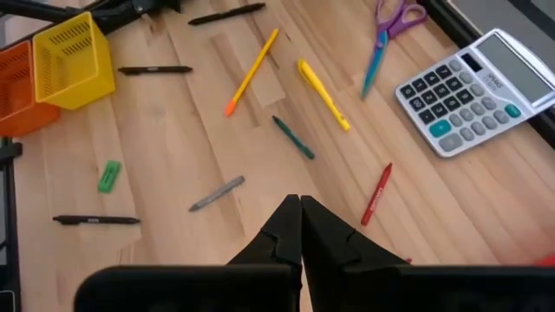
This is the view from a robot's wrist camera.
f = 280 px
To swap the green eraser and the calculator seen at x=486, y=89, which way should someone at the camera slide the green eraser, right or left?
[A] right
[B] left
A

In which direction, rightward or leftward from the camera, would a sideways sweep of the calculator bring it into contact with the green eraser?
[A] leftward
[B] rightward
A

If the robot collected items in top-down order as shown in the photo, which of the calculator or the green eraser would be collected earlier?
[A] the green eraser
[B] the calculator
B

